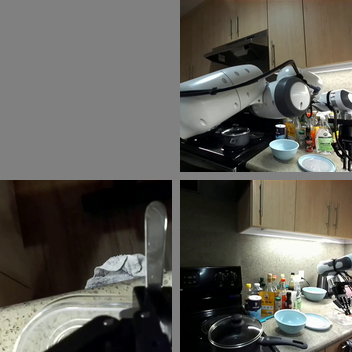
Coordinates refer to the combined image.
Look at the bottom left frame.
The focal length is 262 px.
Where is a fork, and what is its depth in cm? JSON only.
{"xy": [155, 244], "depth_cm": 15.2}
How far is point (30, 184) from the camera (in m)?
1.16
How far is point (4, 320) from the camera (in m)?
0.24
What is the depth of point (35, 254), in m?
1.10
